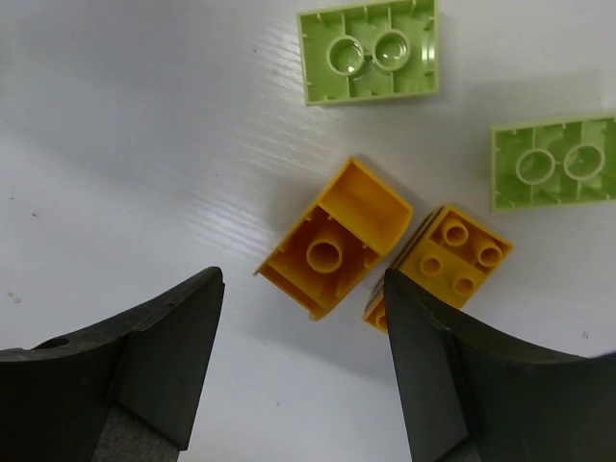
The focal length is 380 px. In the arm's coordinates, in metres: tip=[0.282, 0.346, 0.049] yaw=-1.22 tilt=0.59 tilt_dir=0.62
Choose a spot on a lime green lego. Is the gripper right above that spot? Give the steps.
Lime green lego: pixel (369, 52)
Going straight down, the gripper lands at: (301, 276)
Gap right in the picture ≈ 0.023 m
Gap up in the picture ≈ 0.082 m
Picture right, in the arm's axes = (cos(yaw), sin(yaw)) = (cos(-1.22), sin(-1.22)) = (0.344, -0.939)
Picture up, in the arm's axes = (-sin(yaw), cos(yaw)) = (0.939, 0.344)
Move = gap right × picture right + gap up × picture up = 0.023 × (0.344, -0.939) + 0.082 × (0.939, 0.344) = (0.085, 0.007) m
New position = tip + move = (0.282, 0.346) + (0.085, 0.007) = (0.367, 0.353) m
Distance to move = √(0.085² + 0.007²) = 0.085 m
Lined up (within 0.02 m)? 0.085 ≥ 0.02, so no
